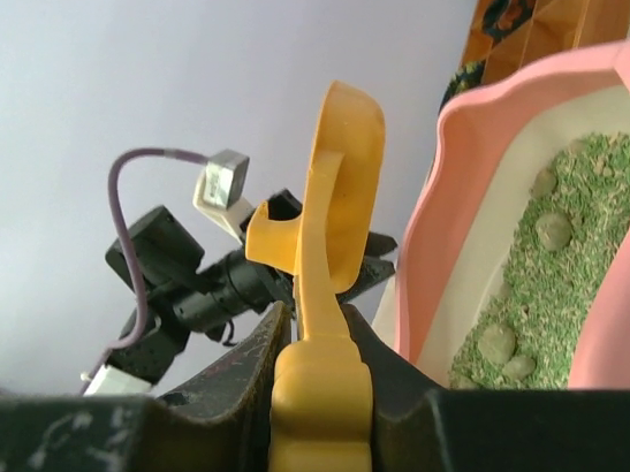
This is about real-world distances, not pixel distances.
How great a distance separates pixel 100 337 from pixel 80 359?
2.10 inches

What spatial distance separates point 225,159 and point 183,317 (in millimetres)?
158

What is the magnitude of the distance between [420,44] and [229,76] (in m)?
0.351

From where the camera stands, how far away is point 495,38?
0.567 meters

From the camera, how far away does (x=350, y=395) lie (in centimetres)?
7.8

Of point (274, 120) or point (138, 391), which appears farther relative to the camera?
point (274, 120)

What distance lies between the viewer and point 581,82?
0.886 feet

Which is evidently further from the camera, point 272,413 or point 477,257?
point 477,257

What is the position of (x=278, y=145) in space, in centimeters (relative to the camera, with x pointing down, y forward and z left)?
(-16.0, 81.0, 6.5)

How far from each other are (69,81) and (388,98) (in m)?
0.541

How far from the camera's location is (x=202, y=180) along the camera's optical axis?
374 millimetres

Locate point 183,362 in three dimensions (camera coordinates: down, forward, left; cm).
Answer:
(23.3, 83.1, 24.2)

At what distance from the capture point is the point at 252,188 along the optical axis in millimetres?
810

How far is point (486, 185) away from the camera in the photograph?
0.409 metres

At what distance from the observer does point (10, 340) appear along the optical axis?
779mm

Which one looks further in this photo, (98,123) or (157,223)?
(98,123)

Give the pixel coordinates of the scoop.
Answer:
(341, 189)

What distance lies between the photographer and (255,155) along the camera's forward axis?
806mm
